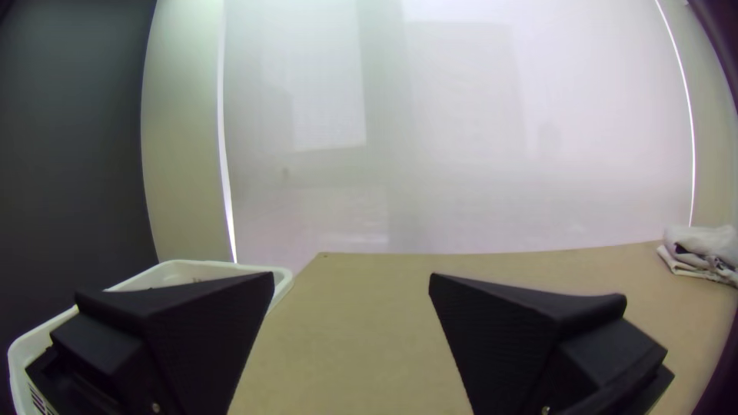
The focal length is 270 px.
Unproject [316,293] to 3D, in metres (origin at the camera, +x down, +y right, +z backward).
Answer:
(0.112, -0.047, -0.353)

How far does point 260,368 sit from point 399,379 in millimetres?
129

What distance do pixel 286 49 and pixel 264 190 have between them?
423mm

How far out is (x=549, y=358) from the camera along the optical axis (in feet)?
0.13

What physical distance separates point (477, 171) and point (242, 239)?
0.73 meters

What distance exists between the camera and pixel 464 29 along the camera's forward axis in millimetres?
513

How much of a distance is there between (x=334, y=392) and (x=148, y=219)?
1.24 meters

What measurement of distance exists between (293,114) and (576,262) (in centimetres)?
74.8

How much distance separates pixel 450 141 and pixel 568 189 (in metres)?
0.37

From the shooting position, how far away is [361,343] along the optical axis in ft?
0.82

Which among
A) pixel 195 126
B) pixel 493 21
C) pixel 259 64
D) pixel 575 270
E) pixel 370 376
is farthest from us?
pixel 195 126

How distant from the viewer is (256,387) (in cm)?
18.7

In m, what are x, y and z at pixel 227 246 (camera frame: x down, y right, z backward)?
(0.120, -0.437, -0.865)

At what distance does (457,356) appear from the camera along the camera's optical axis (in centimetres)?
7.9

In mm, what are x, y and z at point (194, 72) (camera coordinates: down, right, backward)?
(-500, -555, -731)

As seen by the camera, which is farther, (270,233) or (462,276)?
(270,233)

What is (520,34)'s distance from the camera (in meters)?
0.47

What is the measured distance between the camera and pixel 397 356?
0.747 ft

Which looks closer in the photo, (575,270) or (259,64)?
(575,270)

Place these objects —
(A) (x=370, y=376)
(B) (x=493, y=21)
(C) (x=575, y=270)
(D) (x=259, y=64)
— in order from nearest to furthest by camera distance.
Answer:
1. (A) (x=370, y=376)
2. (C) (x=575, y=270)
3. (B) (x=493, y=21)
4. (D) (x=259, y=64)

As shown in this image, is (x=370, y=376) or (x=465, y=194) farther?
(x=465, y=194)

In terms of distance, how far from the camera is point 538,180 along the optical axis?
1.832 ft

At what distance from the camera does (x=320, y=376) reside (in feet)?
0.67
